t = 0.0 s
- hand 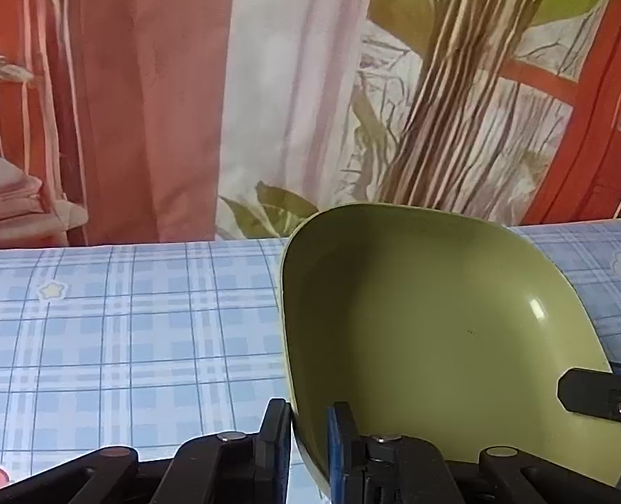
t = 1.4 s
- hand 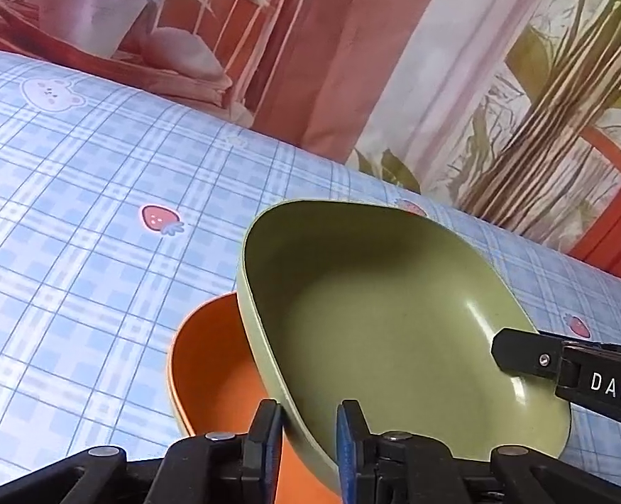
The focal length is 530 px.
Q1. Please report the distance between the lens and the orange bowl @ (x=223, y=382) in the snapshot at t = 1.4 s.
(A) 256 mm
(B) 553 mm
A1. (A)

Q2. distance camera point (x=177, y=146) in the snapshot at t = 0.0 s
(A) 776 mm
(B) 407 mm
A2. (B)

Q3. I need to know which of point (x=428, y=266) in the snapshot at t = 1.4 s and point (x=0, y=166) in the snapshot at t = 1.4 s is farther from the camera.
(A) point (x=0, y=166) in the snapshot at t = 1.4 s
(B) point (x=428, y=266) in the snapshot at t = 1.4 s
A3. (A)

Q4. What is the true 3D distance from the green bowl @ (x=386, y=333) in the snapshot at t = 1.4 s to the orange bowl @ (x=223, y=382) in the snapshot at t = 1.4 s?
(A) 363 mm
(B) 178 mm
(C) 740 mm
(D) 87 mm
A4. (D)

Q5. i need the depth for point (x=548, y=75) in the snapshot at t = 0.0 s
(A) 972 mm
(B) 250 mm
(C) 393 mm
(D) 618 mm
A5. (C)

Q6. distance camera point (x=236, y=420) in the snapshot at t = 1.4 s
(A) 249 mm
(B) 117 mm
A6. (A)

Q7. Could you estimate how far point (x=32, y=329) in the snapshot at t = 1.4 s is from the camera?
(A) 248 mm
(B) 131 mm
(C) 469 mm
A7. (A)

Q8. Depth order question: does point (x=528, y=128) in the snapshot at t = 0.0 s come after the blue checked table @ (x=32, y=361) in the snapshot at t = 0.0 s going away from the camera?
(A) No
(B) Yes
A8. (B)

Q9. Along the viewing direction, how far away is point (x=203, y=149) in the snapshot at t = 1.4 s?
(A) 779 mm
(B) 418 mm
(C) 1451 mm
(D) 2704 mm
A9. (B)

